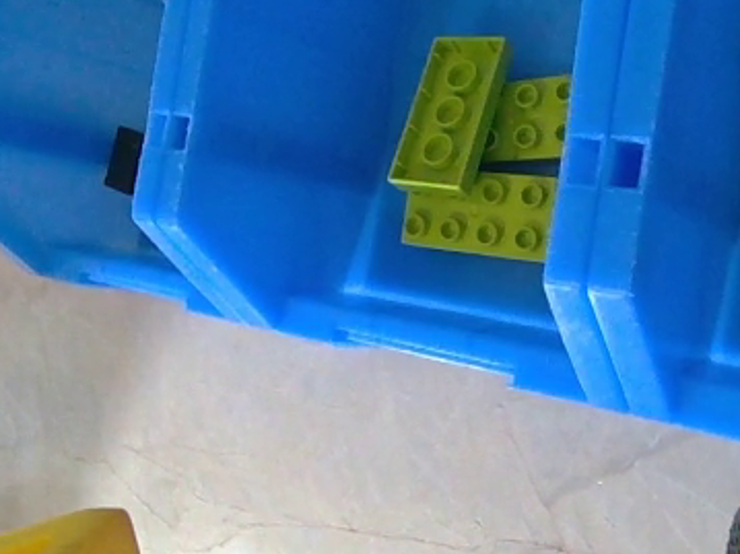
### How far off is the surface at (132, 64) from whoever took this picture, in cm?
42.2cm.

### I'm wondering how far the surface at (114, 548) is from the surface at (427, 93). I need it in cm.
25.4cm.

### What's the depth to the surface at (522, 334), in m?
0.283m.

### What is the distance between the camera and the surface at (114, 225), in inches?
16.5in.

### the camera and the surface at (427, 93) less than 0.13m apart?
No.

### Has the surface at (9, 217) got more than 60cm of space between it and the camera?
No.

